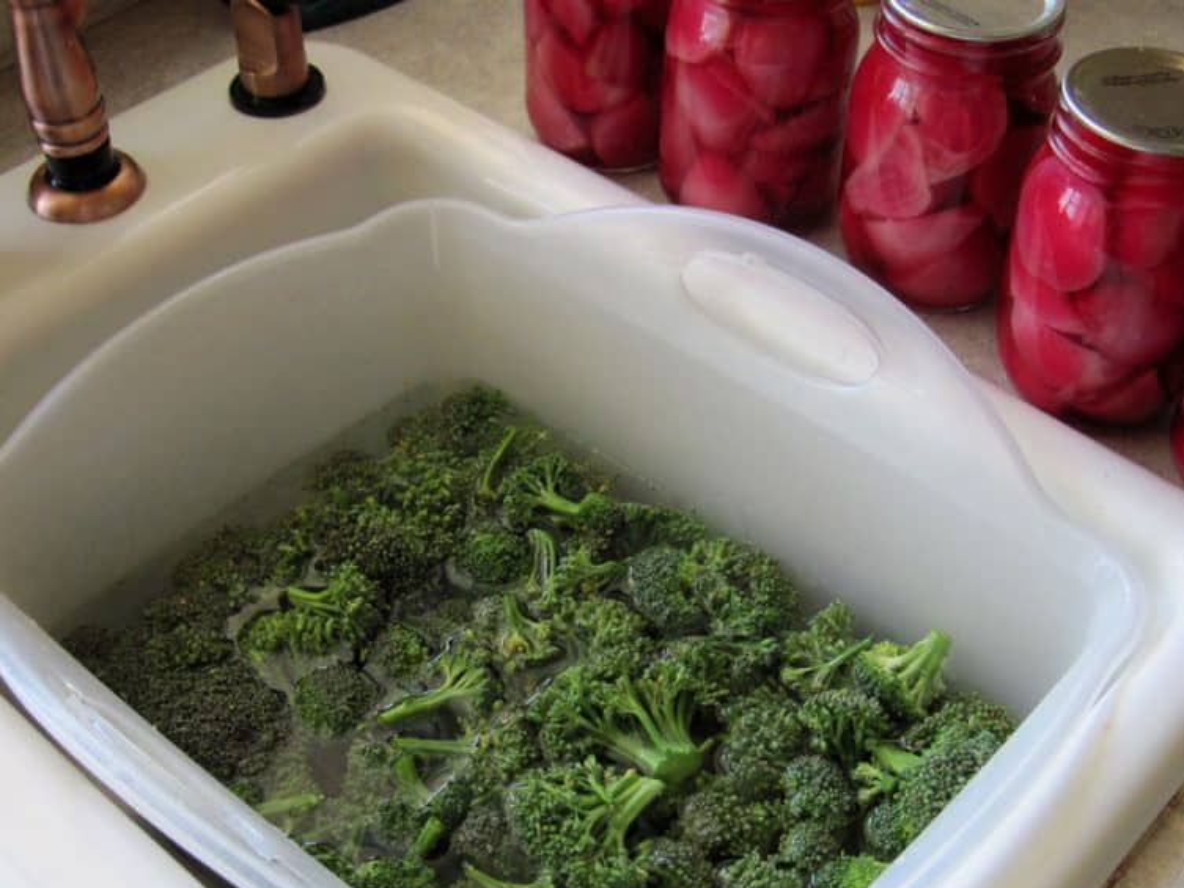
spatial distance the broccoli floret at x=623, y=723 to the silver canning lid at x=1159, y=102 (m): 0.295
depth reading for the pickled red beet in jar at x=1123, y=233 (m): 0.808
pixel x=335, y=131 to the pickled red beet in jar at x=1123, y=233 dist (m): 0.343
